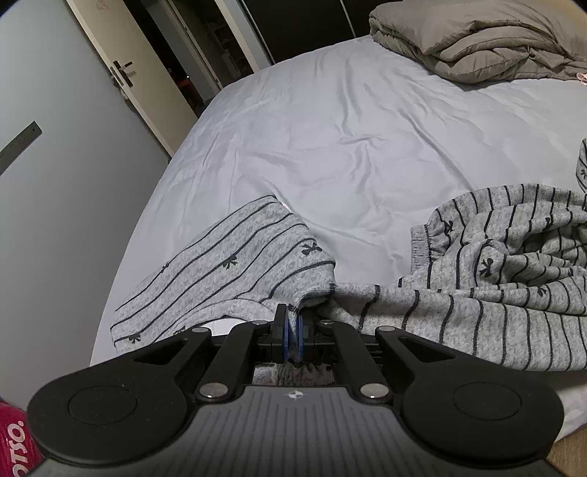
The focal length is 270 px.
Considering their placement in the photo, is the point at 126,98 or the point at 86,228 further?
the point at 126,98

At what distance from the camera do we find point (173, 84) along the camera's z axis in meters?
2.019

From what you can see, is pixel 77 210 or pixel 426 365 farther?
pixel 77 210

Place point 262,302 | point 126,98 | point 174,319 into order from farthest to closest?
point 126,98 > point 174,319 > point 262,302

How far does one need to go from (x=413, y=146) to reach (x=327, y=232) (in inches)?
8.86

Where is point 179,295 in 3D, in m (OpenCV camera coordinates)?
(-0.130, 0.056, 0.277)

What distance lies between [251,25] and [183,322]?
2.409m

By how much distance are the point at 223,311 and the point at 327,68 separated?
3.198ft

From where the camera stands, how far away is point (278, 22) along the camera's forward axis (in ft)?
5.666

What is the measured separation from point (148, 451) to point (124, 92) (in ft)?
6.834

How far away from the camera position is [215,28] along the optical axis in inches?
114.14

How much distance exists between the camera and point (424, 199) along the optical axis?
339 millimetres

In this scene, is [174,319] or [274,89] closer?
[174,319]

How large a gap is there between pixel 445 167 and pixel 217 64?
373.2 cm

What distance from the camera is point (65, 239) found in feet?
3.201

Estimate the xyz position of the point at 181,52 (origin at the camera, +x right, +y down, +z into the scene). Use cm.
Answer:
(-143.2, -236.1, 252.6)

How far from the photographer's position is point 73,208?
1.040 metres

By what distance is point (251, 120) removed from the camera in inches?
30.09

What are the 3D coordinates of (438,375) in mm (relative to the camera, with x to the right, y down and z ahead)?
(37, 35, 60)

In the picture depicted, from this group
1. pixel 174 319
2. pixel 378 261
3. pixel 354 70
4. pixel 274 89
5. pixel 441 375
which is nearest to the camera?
pixel 441 375

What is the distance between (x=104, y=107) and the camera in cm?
127.3

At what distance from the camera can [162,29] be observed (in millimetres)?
2252

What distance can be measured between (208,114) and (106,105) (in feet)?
3.123
